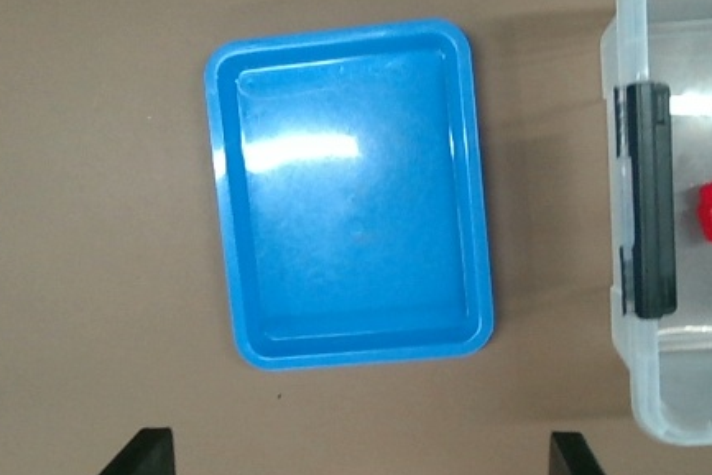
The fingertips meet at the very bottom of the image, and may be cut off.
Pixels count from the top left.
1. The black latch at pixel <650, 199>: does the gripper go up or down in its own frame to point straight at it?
up
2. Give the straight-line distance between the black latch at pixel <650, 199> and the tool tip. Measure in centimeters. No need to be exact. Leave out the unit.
38
